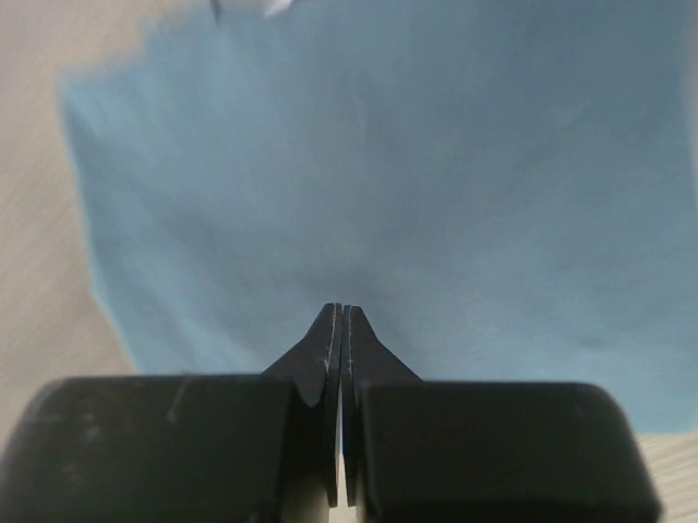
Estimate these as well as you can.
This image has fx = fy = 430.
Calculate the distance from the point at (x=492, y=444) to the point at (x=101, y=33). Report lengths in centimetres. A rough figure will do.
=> 36 cm
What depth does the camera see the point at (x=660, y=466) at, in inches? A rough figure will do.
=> 11 in
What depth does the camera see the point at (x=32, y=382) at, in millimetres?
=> 416 mm
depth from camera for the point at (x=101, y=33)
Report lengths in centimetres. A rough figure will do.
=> 29 cm
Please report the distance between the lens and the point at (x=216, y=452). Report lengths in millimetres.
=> 31 mm
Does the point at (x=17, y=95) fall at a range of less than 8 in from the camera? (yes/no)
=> no
